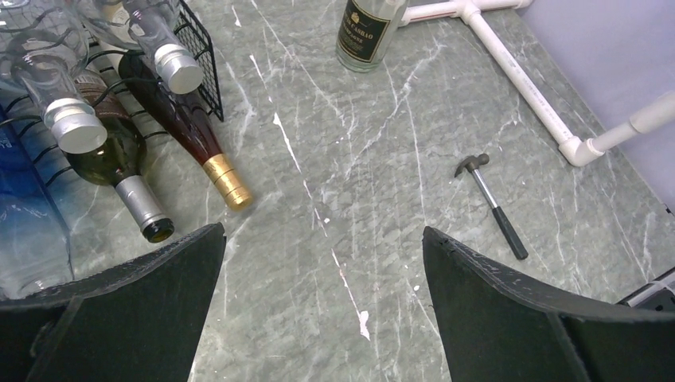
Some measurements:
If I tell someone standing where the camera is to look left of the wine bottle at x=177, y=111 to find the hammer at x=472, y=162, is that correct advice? No.
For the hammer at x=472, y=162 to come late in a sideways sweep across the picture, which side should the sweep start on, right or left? Left.
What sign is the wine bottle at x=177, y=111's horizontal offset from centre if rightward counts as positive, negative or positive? Negative.
